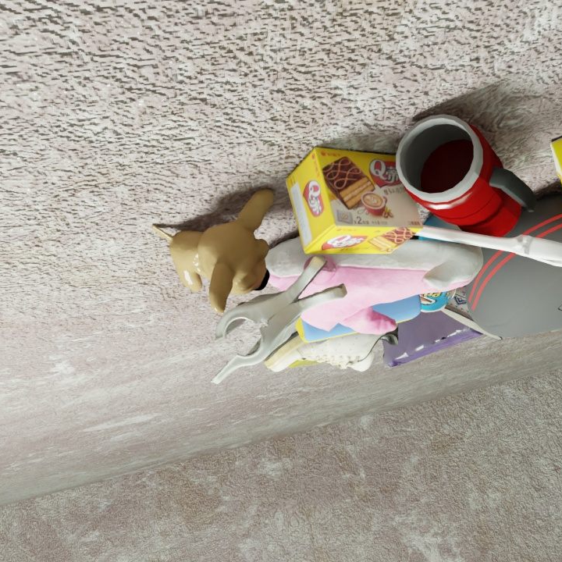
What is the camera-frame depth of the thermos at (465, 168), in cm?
70.9
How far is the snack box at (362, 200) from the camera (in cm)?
68.5
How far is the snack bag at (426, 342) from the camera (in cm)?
127.5
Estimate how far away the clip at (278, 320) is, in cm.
69.1
